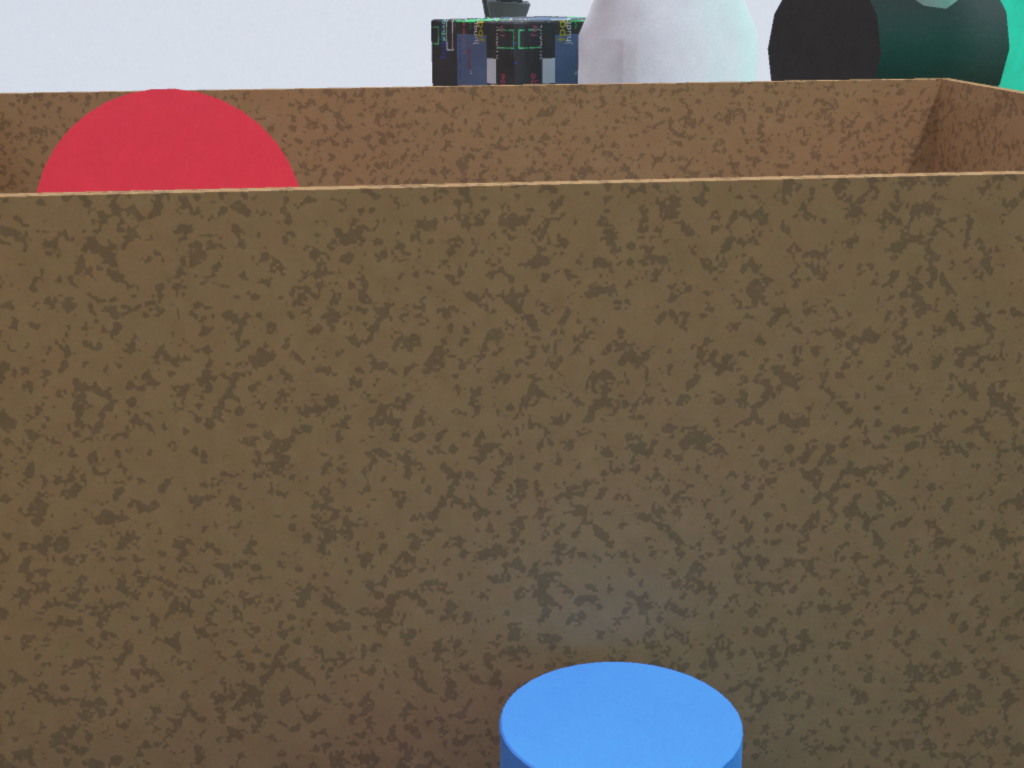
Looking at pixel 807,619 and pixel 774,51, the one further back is pixel 774,51.
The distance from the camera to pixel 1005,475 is 30 cm.
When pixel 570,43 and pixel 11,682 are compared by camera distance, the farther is pixel 570,43.
